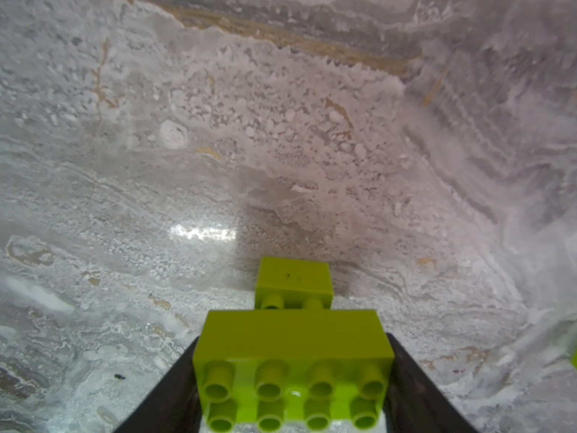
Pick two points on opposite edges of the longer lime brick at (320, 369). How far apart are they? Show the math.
Real size ≈ 6.0 cm
Opposite edges: (195, 371), (391, 369)
Apparent size = √((391 - 195)² + (371 - 369)²) = 196 px
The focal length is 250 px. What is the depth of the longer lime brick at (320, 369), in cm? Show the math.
Depth = focal length · real size / apparent size = 250 · 6.0 / 196 = 7.7 cm
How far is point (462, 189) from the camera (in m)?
0.101
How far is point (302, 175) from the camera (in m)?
0.100
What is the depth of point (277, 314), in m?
0.086
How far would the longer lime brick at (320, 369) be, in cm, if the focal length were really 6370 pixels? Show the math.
Depth = focal length · real size / apparent size = 6370 · 6.0 / 196 = 195.0 cm
